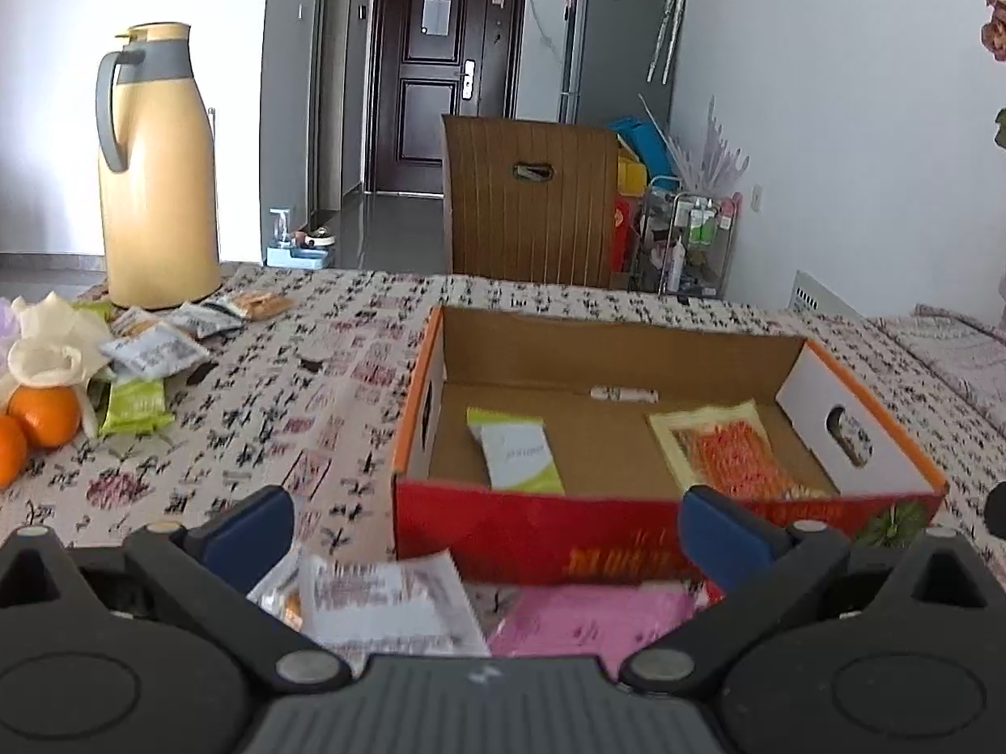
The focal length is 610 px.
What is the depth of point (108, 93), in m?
0.457
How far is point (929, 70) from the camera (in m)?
0.941
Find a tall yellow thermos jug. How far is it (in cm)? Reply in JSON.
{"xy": [157, 168], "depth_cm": 53.5}
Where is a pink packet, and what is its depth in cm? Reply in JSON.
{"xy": [598, 621], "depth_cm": 24.8}
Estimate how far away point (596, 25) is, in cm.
271.9
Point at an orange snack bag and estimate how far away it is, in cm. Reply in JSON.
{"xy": [732, 455], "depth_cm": 39.9}
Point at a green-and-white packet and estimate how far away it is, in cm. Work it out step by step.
Position in the image: (515, 451)
Edges: (483, 460), (547, 441)
Size in the image = √((547 − 483)² + (460 − 441)²) = 67 px
Actual size ≈ 4.4 cm
Depth = focal length × actual size / size in the image = 610 × 4.4 / 67 = 40.1 cm
